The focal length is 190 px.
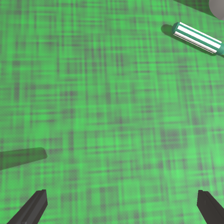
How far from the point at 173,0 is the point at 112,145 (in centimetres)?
19.9

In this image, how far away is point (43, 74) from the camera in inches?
8.11

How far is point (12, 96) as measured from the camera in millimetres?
199

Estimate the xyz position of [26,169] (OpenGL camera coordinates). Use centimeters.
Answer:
(-8.5, -5.8, -18.8)

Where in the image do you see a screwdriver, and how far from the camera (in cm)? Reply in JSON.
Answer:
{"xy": [202, 41], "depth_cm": 21.5}

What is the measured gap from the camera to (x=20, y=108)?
0.198 metres

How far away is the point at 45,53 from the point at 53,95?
5.0cm

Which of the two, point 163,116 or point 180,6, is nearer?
point 163,116

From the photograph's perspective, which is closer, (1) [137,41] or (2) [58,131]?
(2) [58,131]

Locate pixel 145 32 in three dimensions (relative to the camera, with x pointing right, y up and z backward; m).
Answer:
(0.041, 0.097, -0.225)

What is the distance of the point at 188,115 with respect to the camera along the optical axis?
21.1 cm

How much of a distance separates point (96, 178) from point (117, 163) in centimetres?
2.6

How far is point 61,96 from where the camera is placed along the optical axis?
0.203 metres

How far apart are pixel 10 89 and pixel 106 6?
0.149m

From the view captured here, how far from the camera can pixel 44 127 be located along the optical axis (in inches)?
7.73

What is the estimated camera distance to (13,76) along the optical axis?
0.203m

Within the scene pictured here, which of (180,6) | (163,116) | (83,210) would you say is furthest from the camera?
(180,6)

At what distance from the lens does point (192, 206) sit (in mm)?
195
